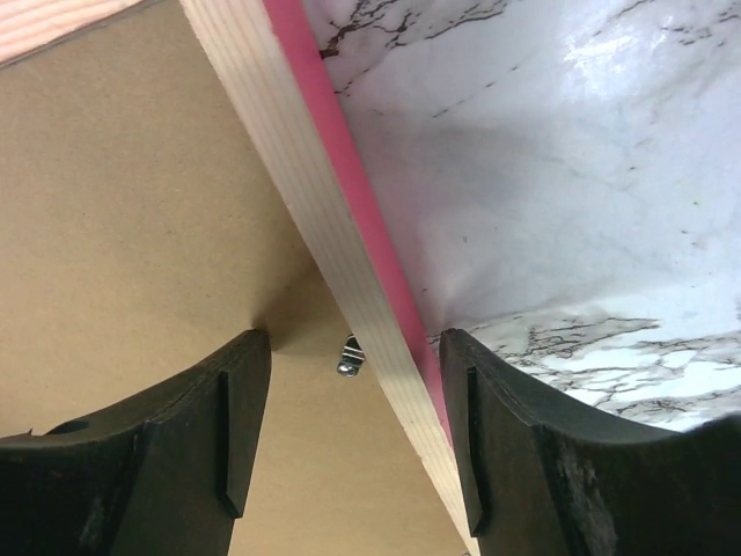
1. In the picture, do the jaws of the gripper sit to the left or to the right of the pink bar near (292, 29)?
Right.
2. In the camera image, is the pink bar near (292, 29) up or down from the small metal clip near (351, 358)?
Up.
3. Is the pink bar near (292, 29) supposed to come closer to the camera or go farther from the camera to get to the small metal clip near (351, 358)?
Farther.
